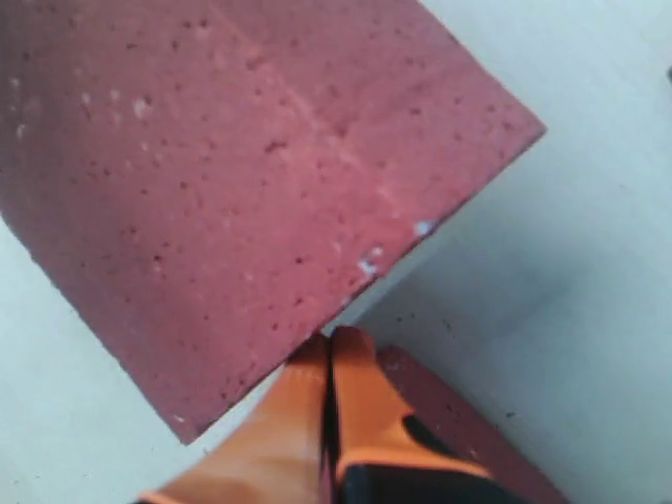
The spot at pixel (615, 400) has a depth from the camera of 18 cm.
The image puts the spot at pixel (628, 108) at a depth of 17 cm.
The depth at the spot at pixel (576, 131) is 17 cm.
In this image, the depth of the spot at pixel (403, 410) is roughly 8 cm.
The camera sees the spot at pixel (651, 194) at a depth of 17 cm.
The depth of the spot at pixel (496, 191) is 19 cm.
Looking through the camera, the spot at pixel (627, 24) is about 16 cm away.
